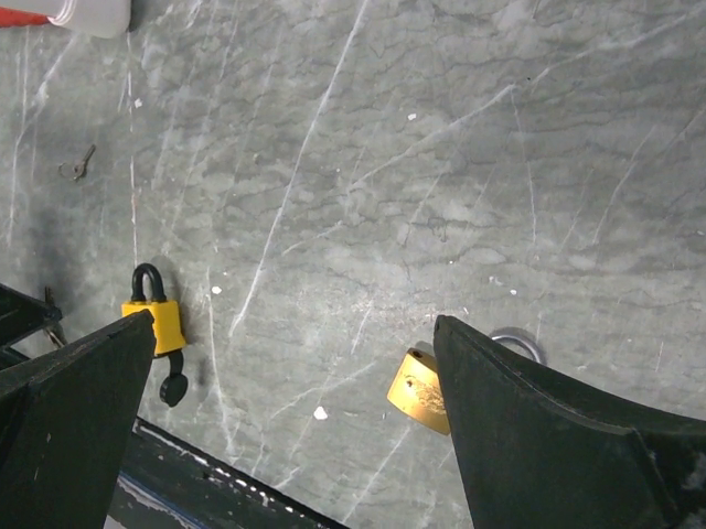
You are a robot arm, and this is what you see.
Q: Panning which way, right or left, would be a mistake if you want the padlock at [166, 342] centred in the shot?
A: right
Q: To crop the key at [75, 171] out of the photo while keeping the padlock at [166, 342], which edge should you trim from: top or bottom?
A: top
